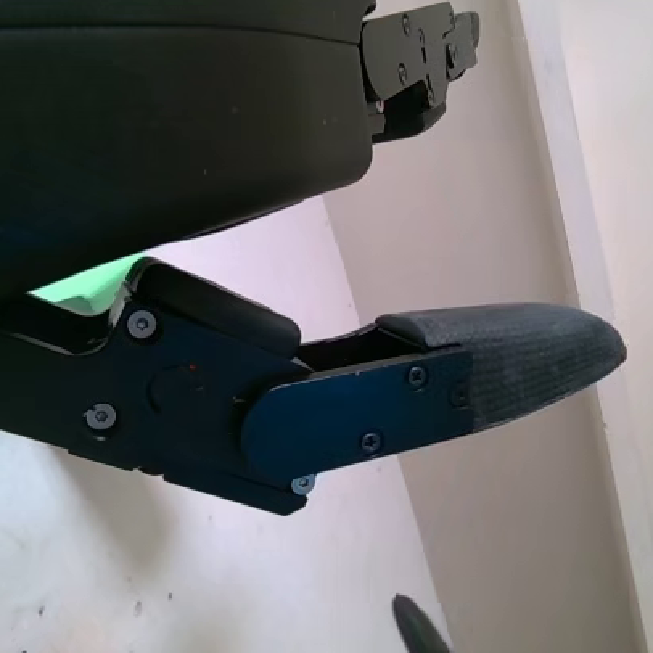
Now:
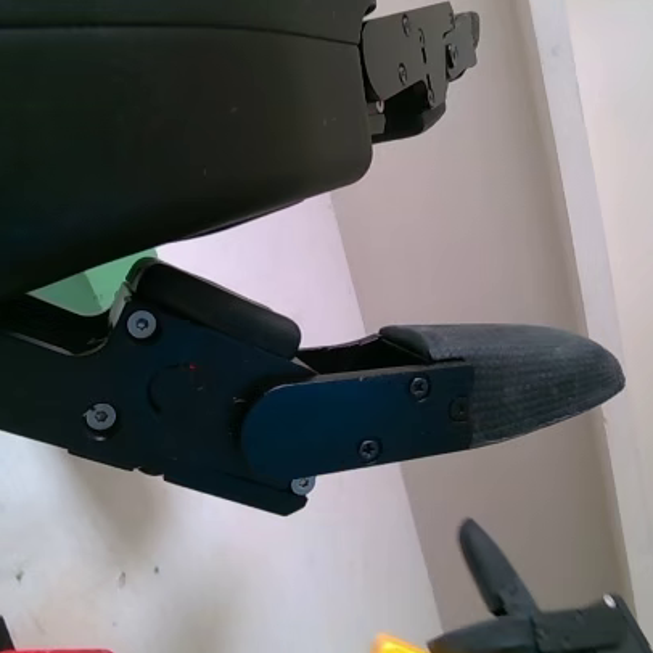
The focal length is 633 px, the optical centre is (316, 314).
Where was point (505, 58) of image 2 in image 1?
[495, 76]
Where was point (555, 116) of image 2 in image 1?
[546, 132]
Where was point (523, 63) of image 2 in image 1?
[513, 80]
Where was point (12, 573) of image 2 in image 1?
[34, 608]
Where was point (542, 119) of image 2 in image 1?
[533, 135]
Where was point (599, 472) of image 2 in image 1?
[600, 478]
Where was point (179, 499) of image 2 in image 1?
[190, 525]
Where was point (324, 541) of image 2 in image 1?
[331, 557]
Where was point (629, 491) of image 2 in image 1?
[630, 497]
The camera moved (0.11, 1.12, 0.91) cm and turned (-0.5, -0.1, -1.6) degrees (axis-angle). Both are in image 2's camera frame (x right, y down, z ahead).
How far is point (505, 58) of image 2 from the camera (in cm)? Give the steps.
In image 1: (495, 76)
Lens distortion: small
Without the rotation = (495, 76) rotated by (0.5, 0.1, 1.6) degrees = (503, 75)
Disparity in y = 75 − 58 = 17 px
Pixels from centre = 75 − 314 = -239 px
Depth = (focal length × move down − pixels from centre × move ahead) / disparity = (633 × 1.12 − (-239) × 0.91) / 17 = (708.96 − (-217.49)) / 17 = 926.45 / 17 = 54.5 cm
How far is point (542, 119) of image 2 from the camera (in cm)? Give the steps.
In image 1: (533, 135)
Lens distortion: small
Without the rotation = (533, 135) rotated by (0.5, 0.1, 1.6) degrees = (540, 135)
Disparity in y = 135 − 119 = 16 px
Pixels from centre = 135 − 314 = -179 px
Depth = (focal length × move down − pixels from centre × move ahead) / disparity = (633 × 1.12 − (-179) × 0.91) / 16 = (708.96 − (-162.89)) / 16 = 871.85 / 16 = 54.5 cm
